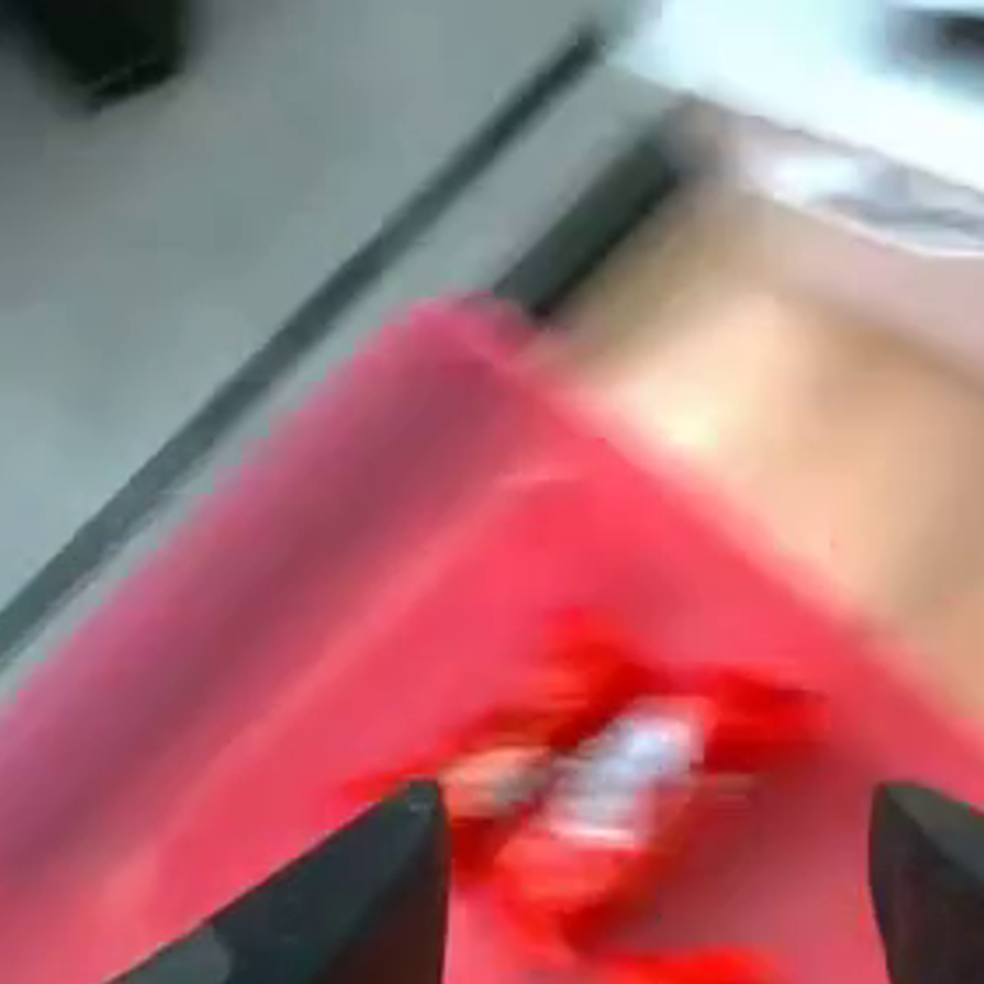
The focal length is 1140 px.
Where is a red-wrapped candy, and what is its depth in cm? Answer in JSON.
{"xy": [702, 737], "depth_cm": 24.6}
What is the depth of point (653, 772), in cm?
24.8
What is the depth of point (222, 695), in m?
0.31
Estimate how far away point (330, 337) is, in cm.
162.0
